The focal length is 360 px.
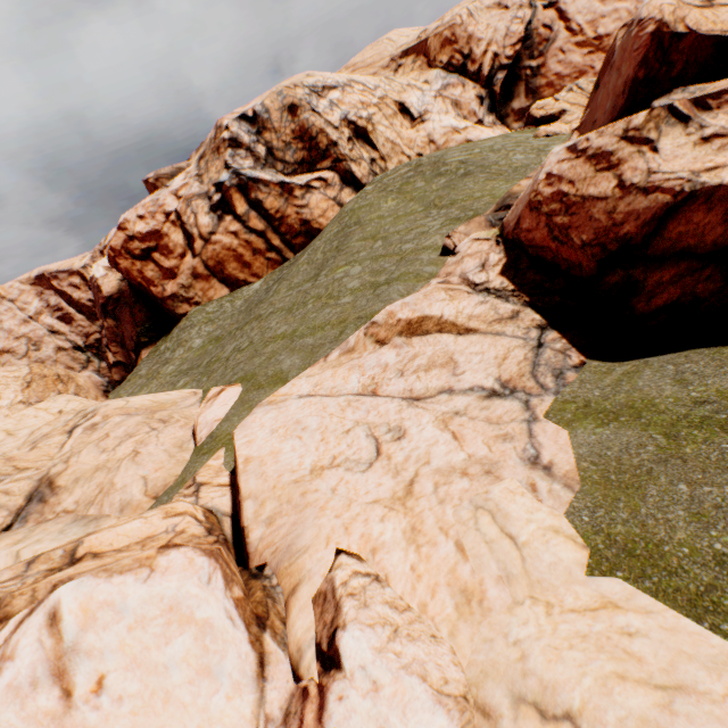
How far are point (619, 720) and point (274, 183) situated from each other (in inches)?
1417

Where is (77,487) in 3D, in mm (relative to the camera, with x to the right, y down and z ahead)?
(-9265, 3997, 11789)

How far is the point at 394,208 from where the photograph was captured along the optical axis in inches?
1001

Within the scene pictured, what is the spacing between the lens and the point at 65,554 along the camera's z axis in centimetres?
613

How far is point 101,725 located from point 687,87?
15.6 m

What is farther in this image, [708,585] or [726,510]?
[726,510]

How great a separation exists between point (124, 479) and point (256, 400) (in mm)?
4649

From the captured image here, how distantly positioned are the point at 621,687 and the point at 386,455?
479cm

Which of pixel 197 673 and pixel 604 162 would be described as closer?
pixel 197 673

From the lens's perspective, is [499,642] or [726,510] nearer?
[499,642]

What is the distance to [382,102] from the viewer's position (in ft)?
119

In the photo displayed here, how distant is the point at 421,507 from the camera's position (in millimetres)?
6590

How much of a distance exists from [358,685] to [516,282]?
966cm

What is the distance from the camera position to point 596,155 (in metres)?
8.73

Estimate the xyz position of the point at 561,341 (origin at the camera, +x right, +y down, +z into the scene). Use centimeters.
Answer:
(499, -56, 920)

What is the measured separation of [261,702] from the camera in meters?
4.36

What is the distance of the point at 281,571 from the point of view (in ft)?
19.1

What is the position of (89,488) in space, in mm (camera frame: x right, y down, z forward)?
(-8803, 3991, 11664)

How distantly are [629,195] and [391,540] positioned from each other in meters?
8.77

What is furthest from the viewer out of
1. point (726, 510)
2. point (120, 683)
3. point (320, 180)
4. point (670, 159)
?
point (320, 180)

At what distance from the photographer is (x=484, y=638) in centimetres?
468

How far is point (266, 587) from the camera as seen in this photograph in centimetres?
557

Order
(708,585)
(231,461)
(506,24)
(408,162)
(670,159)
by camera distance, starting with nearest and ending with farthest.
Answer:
(708,585), (670,159), (231,461), (408,162), (506,24)
